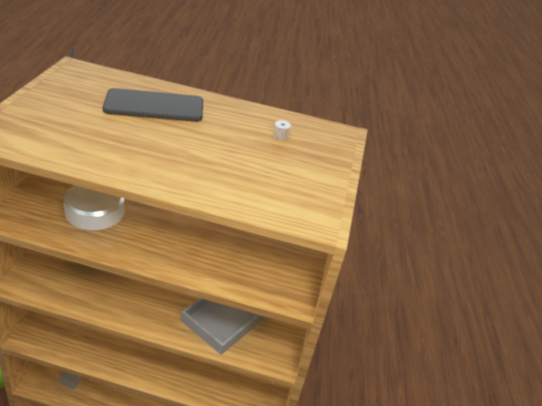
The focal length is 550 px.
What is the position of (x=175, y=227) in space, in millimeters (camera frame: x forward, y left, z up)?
(826, 143, -36)

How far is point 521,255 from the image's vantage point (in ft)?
5.914

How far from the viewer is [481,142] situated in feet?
7.764

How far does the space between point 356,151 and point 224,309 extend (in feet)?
1.072

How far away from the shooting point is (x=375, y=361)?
1381 millimetres

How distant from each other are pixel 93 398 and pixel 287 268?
0.505m

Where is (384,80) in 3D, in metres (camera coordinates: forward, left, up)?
(2.722, -0.557, 0.602)

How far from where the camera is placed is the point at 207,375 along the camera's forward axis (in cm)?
95.0

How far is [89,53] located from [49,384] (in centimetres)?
181.2

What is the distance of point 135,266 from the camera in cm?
75.1

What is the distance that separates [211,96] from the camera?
0.879 m

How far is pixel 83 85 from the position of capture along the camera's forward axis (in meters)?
0.845

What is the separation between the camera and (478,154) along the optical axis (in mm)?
2279

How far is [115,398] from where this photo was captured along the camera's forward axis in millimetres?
1036

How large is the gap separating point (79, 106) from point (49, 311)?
12.35 inches

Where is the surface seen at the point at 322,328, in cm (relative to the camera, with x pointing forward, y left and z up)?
(144.0, -13.3, -32.4)
